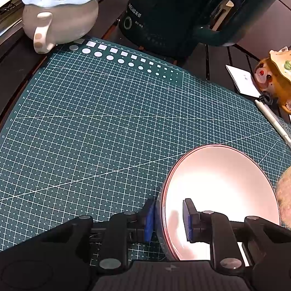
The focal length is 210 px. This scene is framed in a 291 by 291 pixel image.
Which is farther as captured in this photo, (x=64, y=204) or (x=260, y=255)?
(x=64, y=204)

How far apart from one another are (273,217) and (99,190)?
0.163 meters

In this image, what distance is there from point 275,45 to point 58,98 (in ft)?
6.163

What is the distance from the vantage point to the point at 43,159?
0.177 meters

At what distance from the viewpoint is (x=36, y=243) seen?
0.069 metres

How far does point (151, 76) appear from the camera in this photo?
272 millimetres

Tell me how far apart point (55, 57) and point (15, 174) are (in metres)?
0.160

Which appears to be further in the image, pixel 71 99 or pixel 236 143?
pixel 236 143

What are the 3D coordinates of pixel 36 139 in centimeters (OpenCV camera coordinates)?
(-10.9, -0.7, 18.3)

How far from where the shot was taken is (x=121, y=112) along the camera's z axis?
0.230m

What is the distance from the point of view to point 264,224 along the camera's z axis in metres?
0.077

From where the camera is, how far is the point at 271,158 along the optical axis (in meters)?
0.279

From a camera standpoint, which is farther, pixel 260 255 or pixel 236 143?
pixel 236 143

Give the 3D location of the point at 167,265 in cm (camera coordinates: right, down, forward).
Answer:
(0.6, 4.1, 6.1)

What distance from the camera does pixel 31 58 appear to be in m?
0.225

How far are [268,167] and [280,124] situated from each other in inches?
4.24

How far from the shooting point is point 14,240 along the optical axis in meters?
0.136

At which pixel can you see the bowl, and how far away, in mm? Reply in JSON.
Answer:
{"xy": [220, 184], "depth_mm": 170}

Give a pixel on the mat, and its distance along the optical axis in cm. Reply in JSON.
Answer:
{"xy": [88, 118], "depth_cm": 21.3}
